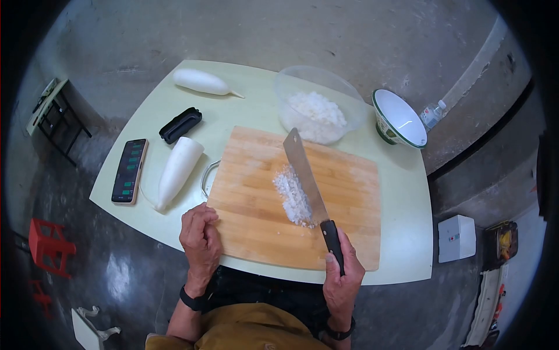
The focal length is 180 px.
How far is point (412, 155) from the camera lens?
0.505 meters

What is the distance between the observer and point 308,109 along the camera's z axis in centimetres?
40.3

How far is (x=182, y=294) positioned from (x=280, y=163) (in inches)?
13.11

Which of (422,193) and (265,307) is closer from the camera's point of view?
(265,307)

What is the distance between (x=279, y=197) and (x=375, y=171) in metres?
0.264

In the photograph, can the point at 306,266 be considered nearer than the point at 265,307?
Yes

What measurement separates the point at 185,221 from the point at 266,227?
143 mm

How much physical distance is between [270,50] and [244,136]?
324mm

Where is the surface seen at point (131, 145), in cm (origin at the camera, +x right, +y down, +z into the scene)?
(-36.8, -7.5, 33.4)

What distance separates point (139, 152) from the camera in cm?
32.9

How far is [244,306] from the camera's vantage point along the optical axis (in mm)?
344

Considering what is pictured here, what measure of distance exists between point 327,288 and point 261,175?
238mm

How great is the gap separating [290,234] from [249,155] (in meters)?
0.182

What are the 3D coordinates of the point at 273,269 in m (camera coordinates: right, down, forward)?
(-0.009, 0.171, 0.296)

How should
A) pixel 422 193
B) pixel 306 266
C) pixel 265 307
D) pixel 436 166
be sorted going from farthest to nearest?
1. pixel 436 166
2. pixel 422 193
3. pixel 265 307
4. pixel 306 266

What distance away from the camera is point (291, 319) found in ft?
1.095

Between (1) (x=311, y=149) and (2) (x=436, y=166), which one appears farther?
(2) (x=436, y=166)

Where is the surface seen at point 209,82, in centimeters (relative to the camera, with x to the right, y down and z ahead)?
(-19.3, -26.3, 43.0)

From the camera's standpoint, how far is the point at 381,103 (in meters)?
0.511

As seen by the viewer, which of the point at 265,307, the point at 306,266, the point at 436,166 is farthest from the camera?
the point at 436,166

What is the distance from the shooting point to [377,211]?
36.8cm

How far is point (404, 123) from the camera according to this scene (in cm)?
49.8

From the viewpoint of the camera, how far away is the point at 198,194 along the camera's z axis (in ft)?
1.090
